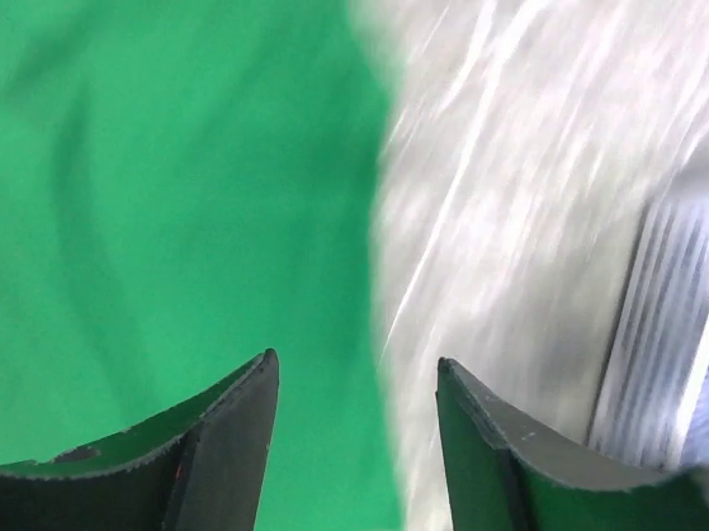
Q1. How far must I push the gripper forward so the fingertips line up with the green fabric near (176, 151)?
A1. 0.139 m.

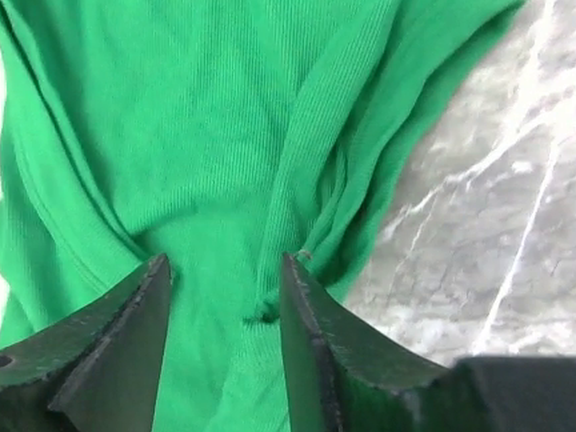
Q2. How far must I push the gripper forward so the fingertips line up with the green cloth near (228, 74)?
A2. 0.123 m.

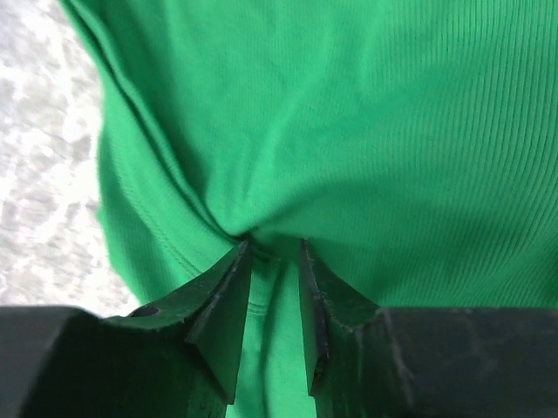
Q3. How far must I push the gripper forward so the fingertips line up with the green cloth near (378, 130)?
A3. 0.012 m.

